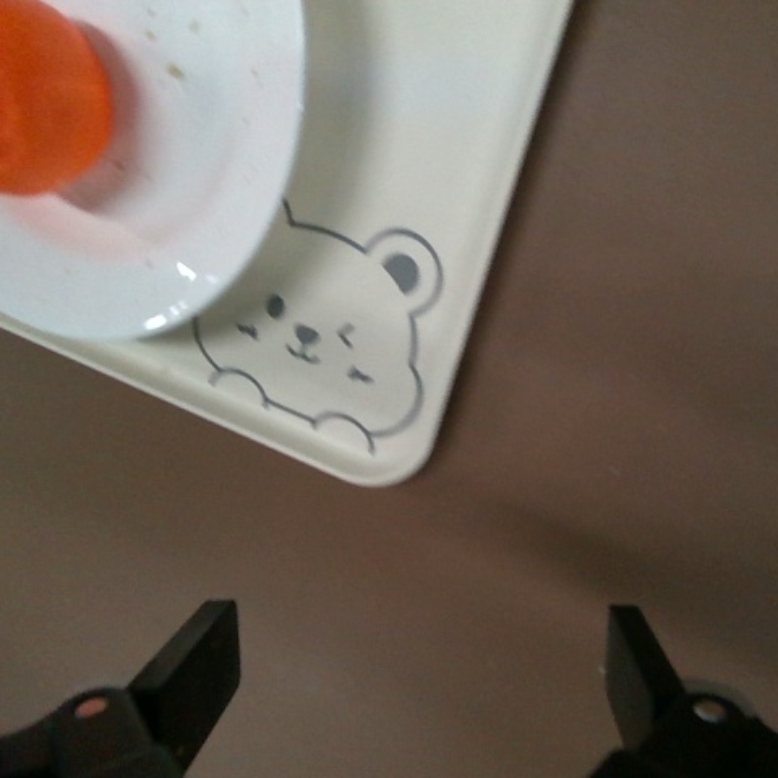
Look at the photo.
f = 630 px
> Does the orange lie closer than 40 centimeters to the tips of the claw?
yes
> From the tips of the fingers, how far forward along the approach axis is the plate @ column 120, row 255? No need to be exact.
12 centimeters
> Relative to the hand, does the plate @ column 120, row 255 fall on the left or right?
left
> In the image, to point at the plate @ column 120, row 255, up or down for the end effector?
up
